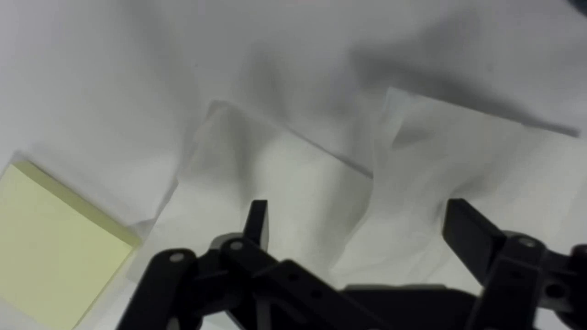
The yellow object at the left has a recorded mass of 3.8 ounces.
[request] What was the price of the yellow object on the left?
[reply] The photograph cannot show its price.
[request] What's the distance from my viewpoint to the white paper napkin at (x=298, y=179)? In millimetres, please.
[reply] 187
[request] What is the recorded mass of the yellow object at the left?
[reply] Its recorded mass is 3.8 ounces.
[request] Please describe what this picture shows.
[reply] Two thin white sheets resembling napkins or tissues lie on a white surface beside a pale yellow block resembling a pad of sticky notes, with the black jaws of a gripper at the lower edge.
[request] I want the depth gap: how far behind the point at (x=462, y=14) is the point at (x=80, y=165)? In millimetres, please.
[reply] 27
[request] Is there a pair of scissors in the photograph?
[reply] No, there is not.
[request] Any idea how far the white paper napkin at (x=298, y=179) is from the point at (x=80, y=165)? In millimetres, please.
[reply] 122
